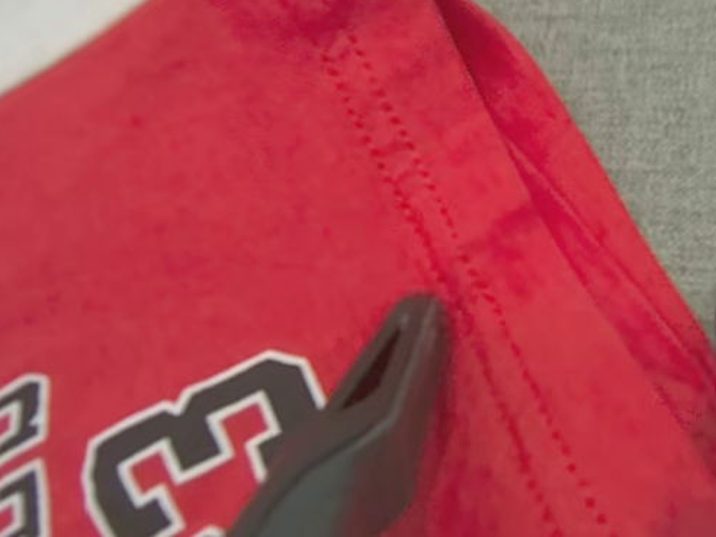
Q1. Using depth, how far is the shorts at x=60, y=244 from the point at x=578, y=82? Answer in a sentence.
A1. distance from the shorts at x=60, y=244 to the point at x=578, y=82 is roughly 10.1 centimetres

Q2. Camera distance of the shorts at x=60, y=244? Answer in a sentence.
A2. As far as I can tell, the shorts at x=60, y=244 are 14.8 centimetres from the camera.

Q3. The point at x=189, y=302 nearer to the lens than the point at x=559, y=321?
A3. no

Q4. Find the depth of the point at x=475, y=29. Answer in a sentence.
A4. The distance from the camera to the point at x=475, y=29 comes out to 13.6 centimetres.

